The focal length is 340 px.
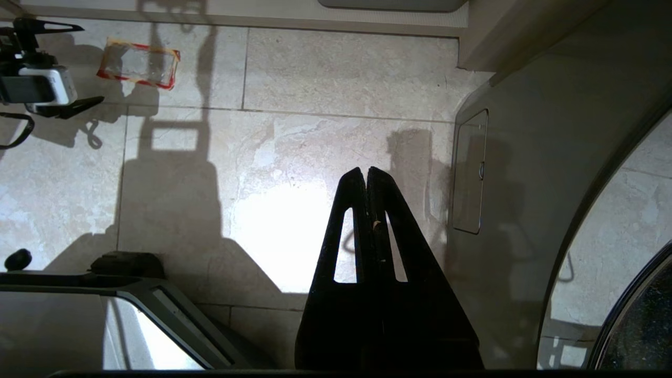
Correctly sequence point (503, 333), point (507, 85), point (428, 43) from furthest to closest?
1. point (428, 43)
2. point (507, 85)
3. point (503, 333)

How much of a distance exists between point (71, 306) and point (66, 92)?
261mm

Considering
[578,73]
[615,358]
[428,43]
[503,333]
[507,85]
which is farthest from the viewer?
[428,43]

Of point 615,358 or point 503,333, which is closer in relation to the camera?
point 615,358

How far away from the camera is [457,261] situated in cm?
48.8

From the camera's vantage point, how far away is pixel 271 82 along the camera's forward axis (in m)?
0.559

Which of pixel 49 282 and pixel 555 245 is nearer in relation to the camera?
pixel 555 245

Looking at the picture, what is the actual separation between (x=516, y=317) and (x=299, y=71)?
18.03 inches

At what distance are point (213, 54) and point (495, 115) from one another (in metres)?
0.445

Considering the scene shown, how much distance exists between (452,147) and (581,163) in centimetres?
31.6

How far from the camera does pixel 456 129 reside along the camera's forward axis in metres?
0.539

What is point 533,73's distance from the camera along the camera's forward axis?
31.5 centimetres

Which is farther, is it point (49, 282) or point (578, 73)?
point (49, 282)

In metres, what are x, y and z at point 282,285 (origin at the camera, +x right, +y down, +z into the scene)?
(-0.088, 0.157, 0.555)

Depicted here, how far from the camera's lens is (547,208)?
0.898 ft

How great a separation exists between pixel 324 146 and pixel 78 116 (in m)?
0.417

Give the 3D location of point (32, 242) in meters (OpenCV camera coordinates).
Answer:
(-0.508, 0.090, 0.566)

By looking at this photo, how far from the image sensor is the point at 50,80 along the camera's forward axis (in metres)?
0.395

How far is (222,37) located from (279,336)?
1.643 ft

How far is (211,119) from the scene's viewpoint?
1.840 feet

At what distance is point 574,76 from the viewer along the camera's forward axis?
0.837 feet

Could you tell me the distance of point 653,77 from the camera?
18.7cm

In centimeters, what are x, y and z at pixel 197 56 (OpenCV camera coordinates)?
(-22.9, -22.0, 56.1)
